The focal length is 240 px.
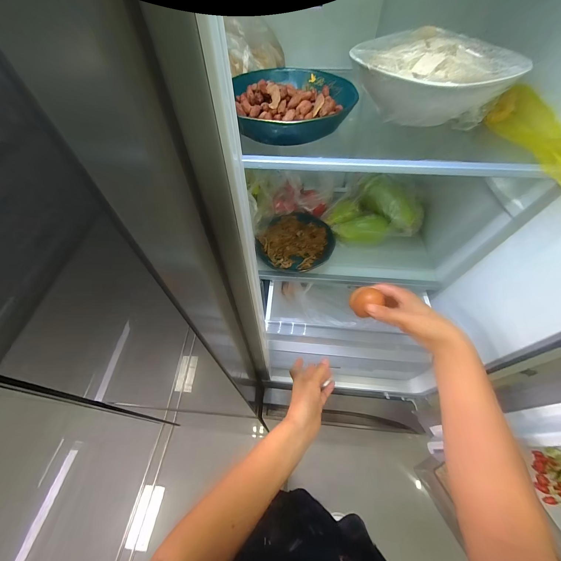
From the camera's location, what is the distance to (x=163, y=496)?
114.3 centimetres

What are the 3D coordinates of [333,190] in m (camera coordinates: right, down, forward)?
(0.125, -0.211, 0.574)

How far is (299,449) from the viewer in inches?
13.47

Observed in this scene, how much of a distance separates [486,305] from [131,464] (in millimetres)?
1913

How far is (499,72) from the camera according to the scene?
251mm

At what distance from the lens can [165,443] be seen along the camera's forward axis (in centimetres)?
117.2

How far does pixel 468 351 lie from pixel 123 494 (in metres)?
1.912

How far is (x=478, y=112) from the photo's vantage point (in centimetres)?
28.6

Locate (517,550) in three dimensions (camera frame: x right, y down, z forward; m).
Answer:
(0.214, 0.244, 0.221)

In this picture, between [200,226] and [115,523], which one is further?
[115,523]

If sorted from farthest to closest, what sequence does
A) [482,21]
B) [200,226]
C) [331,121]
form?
[482,21] → [331,121] → [200,226]

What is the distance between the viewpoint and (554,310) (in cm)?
29.1

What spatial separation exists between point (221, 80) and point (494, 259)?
1.387ft

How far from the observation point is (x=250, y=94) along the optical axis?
1.031 feet

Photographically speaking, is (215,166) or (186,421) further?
(186,421)

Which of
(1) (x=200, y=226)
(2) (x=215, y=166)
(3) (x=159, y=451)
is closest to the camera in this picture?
(2) (x=215, y=166)

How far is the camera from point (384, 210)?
487mm

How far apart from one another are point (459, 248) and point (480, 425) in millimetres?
284

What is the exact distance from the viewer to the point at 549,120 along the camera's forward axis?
29.3 cm

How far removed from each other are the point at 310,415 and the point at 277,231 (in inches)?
13.70

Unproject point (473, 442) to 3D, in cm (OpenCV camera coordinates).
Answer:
(22.4, 18.9, 28.4)

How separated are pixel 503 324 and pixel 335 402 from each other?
1.310 feet

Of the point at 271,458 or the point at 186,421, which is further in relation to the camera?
the point at 186,421
